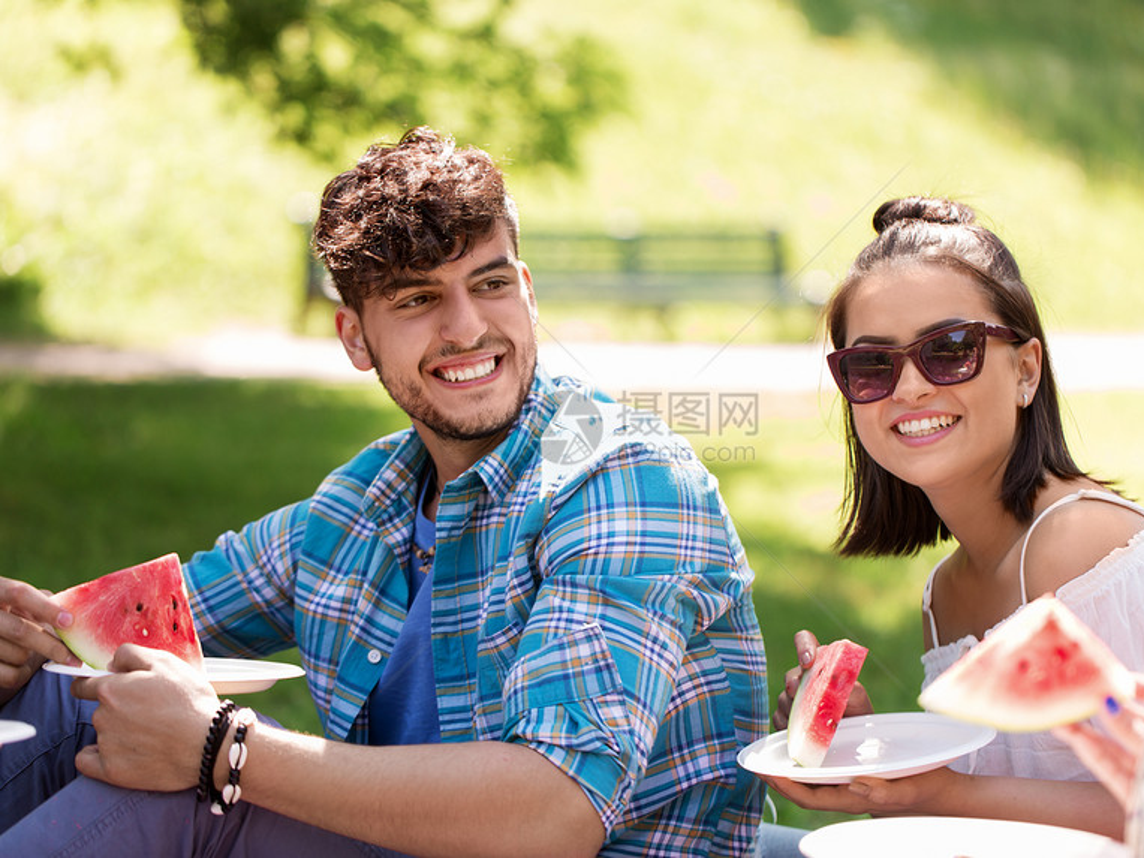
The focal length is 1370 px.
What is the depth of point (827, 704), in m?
2.756
